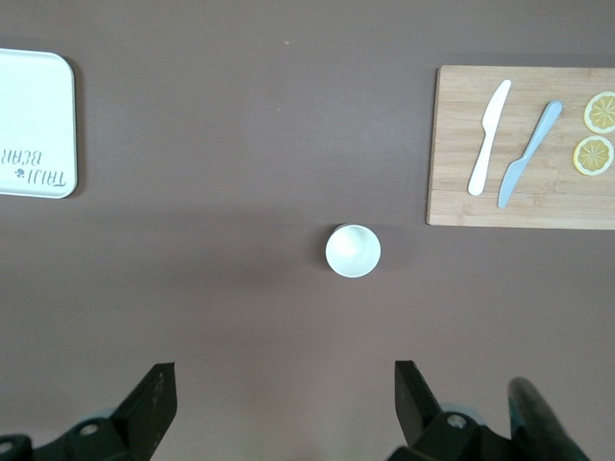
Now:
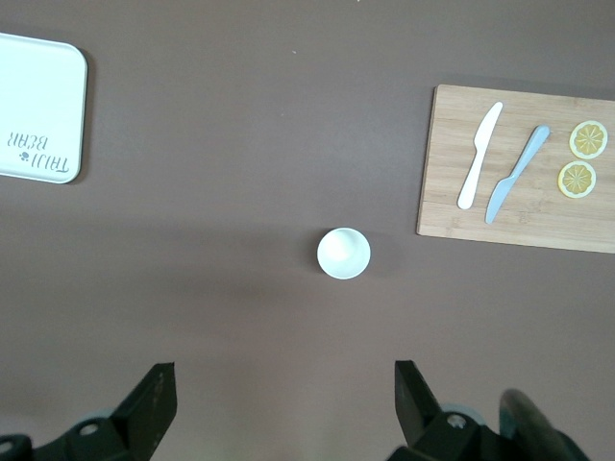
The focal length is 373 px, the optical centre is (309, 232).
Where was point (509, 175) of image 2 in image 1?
[521, 156]
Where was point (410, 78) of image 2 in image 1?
[411, 61]
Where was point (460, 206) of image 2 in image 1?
[471, 192]
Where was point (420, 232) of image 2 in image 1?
[430, 222]
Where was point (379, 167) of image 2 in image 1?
[383, 158]
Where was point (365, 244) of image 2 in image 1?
[374, 239]
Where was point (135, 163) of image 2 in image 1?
[132, 172]
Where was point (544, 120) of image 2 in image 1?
[556, 95]
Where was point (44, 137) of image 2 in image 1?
[38, 152]
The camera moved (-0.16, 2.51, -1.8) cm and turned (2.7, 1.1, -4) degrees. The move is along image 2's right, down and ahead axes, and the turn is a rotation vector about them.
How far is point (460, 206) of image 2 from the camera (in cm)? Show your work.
In image 1: (471, 192)
Lens distortion: small
With the camera's turn undone = (471, 192) rotated by (-2.7, -1.1, 4) degrees = (464, 221)
Shift in y = 221 - 206 = 15 px
Pixels from centre = 221 - 232 = -11 px
Depth = (focal length × move down - pixels from centre × move ahead) / shift = (373 × 2.51 - (-11) × (-1.8)) / 15 = (936.23 - 19.8) / 15 = 916.43 / 15 = 61.1 cm
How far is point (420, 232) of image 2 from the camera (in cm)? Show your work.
In image 1: (430, 222)
Lens distortion: small
With the camera's turn undone = (430, 222) rotated by (-2.7, -1.1, 4) degrees = (422, 248)
Shift in y = 248 - 232 = 16 px
Pixels from centre = 248 - 232 = 16 px
Depth = (focal length × move down - pixels from centre × move ahead) / shift = (373 × 2.51 - 16 × (-1.8)) / 16 = (936.23 - (-28.8)) / 16 = 965.03 / 16 = 60.3 cm
